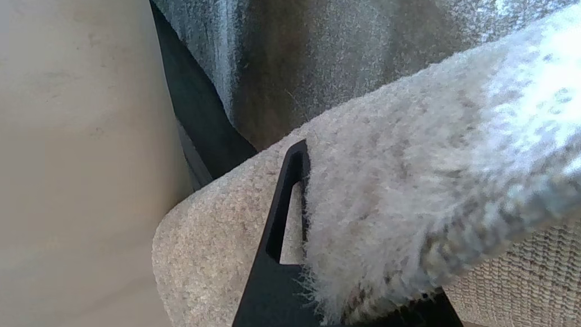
Prompt: Can you measure the spot at x=109, y=155 to the spot at x=154, y=87? Answer in centimeters.
Response: ~4.6 cm

Prompt: need distance the spot at x=338, y=23 to the spot at x=130, y=317
Answer in centimeters.
Response: ~31.9 cm

Prompt: Tell me which of the spot at x=109, y=155 and the spot at x=130, y=317 sits nearer to the lens.
Response: The spot at x=109, y=155

Prompt: Which one's nearer, the spot at x=338, y=23 or the spot at x=114, y=306?
Response: The spot at x=338, y=23

Prompt: Out of the spot at x=399, y=49 and the spot at x=445, y=15, which one is the farther away?
Response: The spot at x=399, y=49

Prompt: How far from the camera would you say the spot at x=154, y=87 is? Answer in centimeters.
Response: ~19.1 cm

